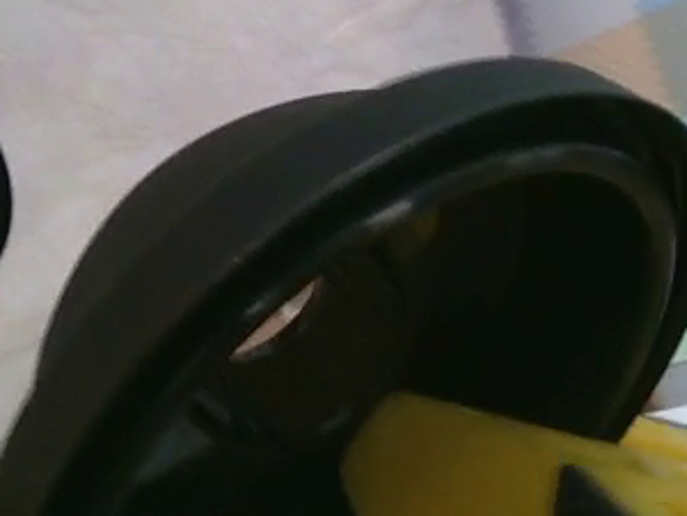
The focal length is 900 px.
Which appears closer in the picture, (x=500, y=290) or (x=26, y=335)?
(x=500, y=290)

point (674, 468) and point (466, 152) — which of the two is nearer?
point (466, 152)

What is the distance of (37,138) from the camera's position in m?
0.353

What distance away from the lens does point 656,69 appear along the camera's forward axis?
70.6 centimetres

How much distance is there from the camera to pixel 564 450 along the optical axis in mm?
110

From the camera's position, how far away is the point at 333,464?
13.1 cm

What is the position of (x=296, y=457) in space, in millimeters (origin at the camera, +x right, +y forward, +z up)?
(-7, 128, -28)

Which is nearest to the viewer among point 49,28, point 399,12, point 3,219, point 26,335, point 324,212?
point 324,212

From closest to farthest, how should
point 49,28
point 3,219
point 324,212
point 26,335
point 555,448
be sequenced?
point 324,212 < point 555,448 < point 3,219 < point 26,335 < point 49,28

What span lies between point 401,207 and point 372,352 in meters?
0.065

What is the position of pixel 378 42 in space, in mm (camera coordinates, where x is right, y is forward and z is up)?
(22, 560, 135)

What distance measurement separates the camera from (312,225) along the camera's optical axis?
6.6 cm

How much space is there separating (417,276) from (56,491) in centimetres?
6.9

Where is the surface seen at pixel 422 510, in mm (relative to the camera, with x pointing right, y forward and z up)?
(10, 119, -32)

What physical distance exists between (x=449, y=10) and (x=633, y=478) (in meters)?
0.589

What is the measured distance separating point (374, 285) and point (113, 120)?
0.287 meters

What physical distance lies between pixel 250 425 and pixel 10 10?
29.3 centimetres

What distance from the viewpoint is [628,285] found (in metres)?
0.111

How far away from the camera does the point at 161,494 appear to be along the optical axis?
0.376 ft

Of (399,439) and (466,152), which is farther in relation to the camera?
(399,439)

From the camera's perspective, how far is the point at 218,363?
66 millimetres

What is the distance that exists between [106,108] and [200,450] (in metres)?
0.291

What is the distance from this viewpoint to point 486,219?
0.385 ft
